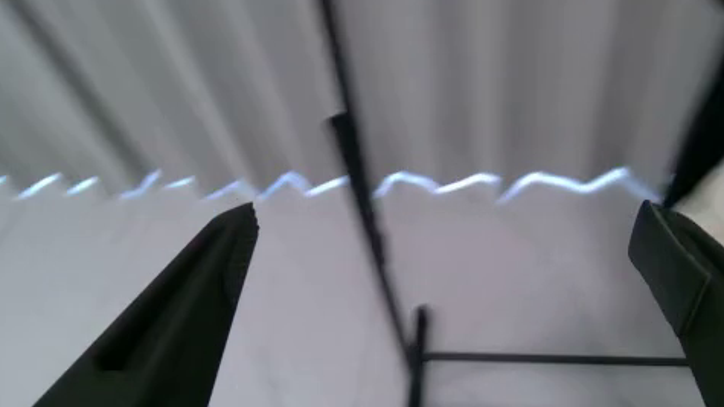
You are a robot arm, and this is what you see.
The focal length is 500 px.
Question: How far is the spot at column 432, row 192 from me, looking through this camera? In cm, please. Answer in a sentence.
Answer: Measured from the camera, the spot at column 432, row 192 is 149.3 cm away.

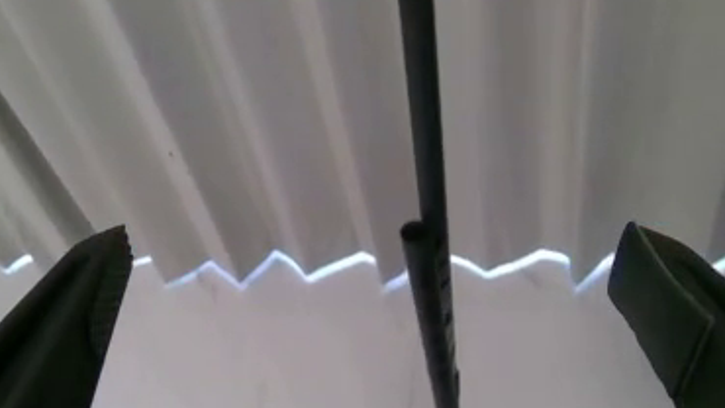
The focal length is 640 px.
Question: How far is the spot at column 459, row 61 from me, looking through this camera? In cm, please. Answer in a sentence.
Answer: Measured from the camera, the spot at column 459, row 61 is 111.9 cm away.

